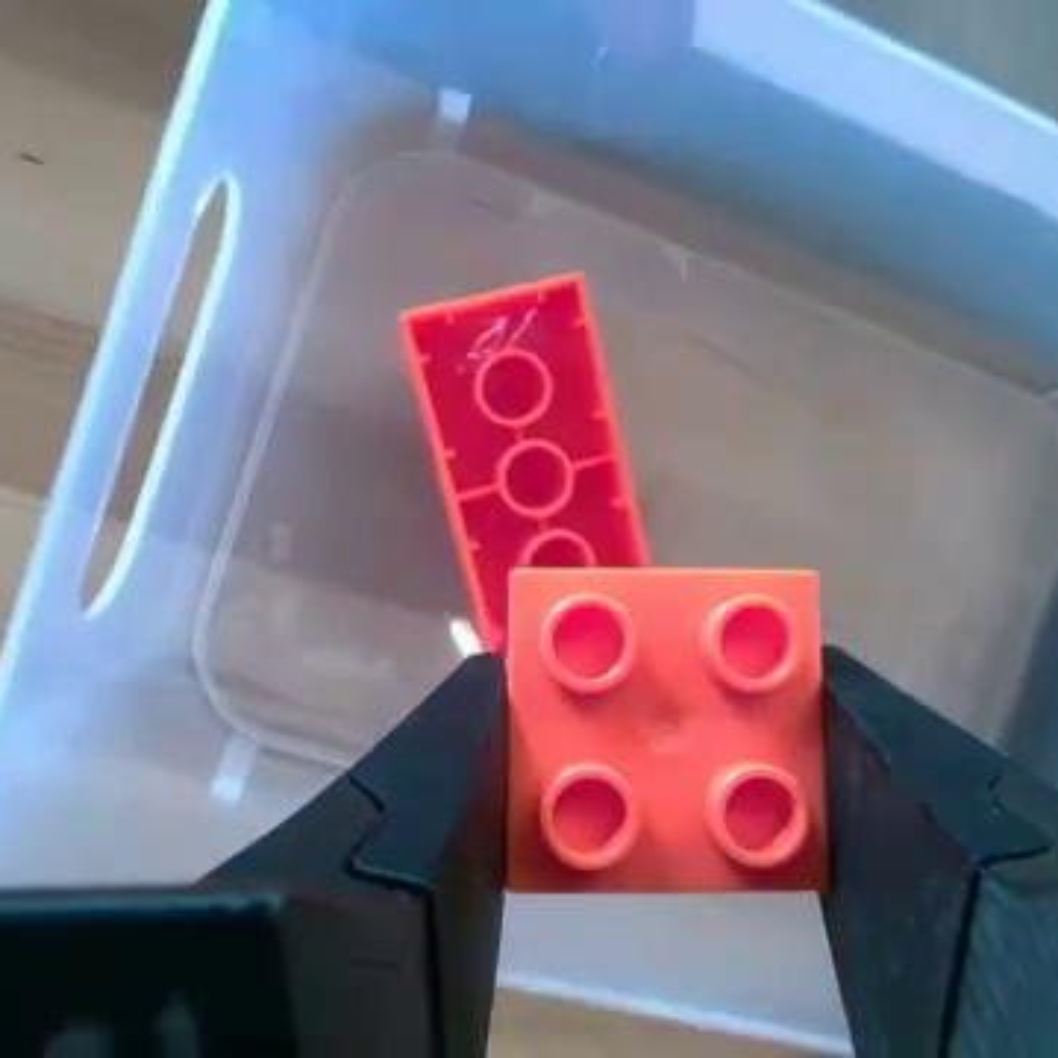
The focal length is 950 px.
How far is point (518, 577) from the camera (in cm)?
9.4
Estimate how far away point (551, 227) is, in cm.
18.4
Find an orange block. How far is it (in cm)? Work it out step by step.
Pixel: (665, 794)
Edge pixels: (667, 568), (667, 889)
Size in pixels = 889 − 568 = 321 px
Physical size ≈ 3.0 cm
Depth = focal length × physical size ÷ size in pixels = 950 × 3.0 ÷ 321 = 8.9 cm
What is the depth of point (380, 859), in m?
0.06
